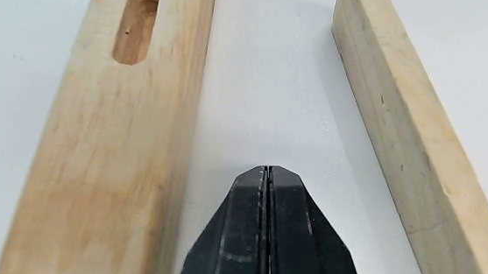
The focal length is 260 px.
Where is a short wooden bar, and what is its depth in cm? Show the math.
Position in the image: (416, 148)
Opposite edges: (389, 187), (466, 157)
Apparent size = √((466 − 389)² + (187 − 157)²) = 83 px
Actual size ≈ 2.7 cm
Depth = focal length × actual size / apparent size = 260 × 2.7 / 83 = 8.5 cm
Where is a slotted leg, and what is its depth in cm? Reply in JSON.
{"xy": [92, 165], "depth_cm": 7.1}
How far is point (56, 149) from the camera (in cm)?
7.2
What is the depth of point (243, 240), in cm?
5.9
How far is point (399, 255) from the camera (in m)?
0.10
